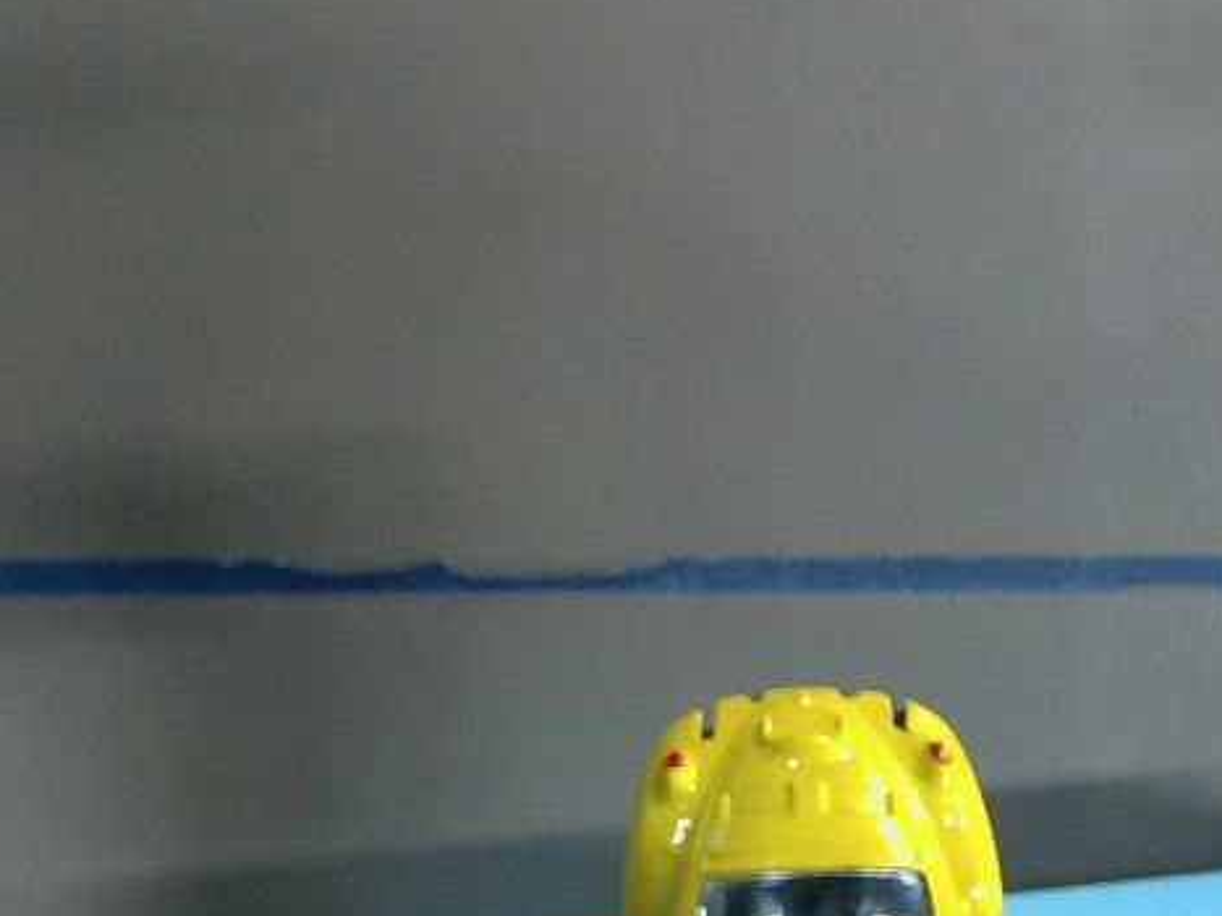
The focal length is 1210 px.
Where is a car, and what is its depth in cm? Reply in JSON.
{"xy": [846, 807], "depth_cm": 14.3}
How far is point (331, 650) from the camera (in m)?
0.327
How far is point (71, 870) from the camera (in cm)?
32.7
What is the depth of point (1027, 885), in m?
0.333
